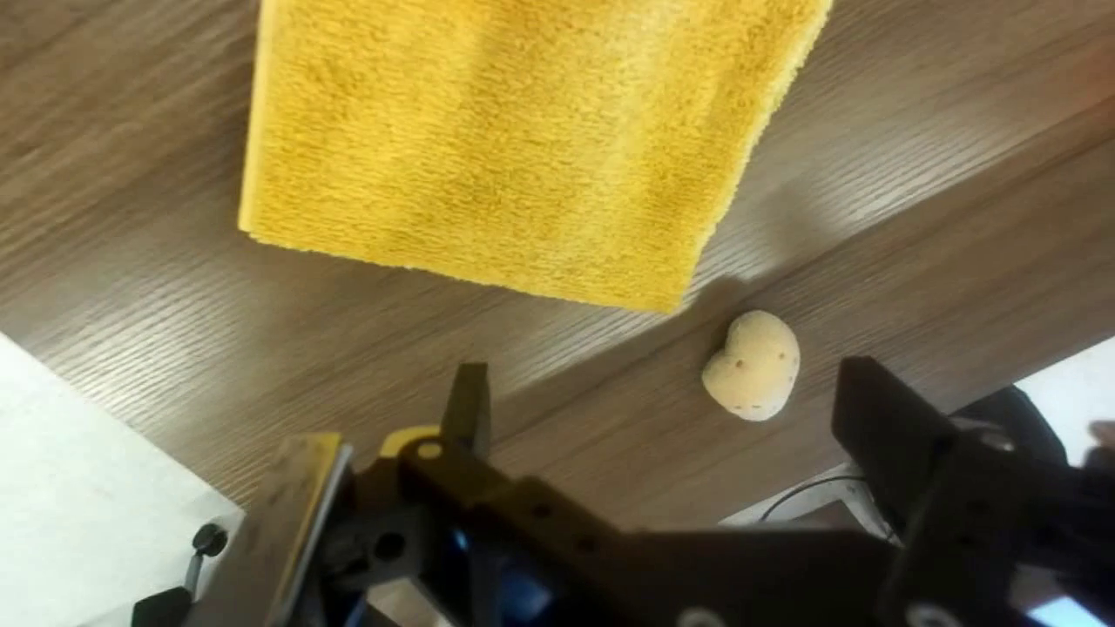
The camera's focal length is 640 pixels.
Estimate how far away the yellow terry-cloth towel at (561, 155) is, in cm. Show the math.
True size ≈ 19.2 cm
Edges: (247, 155), (747, 155)
Size in the image = 747 - 247 = 500 px
Depth = focal length * true size / size in the image = 640 * 19.2 / 500 = 24.6 cm
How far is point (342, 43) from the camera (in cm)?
21.5
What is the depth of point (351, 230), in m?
0.253
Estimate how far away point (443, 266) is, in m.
0.269
